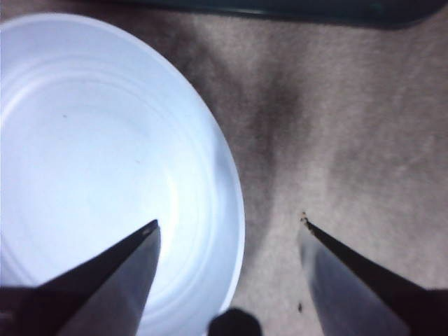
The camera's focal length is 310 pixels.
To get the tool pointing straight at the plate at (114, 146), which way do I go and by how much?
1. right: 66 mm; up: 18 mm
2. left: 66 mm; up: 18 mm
2. left: 66 mm; up: 18 mm
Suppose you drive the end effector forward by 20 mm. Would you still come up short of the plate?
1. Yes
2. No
1. Yes
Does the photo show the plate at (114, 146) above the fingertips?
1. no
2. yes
2. yes
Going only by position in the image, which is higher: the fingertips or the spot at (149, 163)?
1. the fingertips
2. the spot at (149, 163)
2. the spot at (149, 163)
